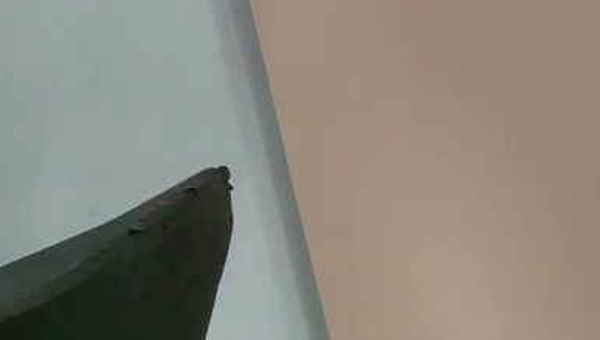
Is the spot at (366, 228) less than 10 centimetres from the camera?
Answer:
no
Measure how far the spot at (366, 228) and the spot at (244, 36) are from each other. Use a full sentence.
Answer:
The spot at (244, 36) lies at a distance from the spot at (366, 228) of about 10.9 centimetres.
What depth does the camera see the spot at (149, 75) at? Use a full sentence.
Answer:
The z-distance from the camera to the spot at (149, 75) is 31.9 centimetres.
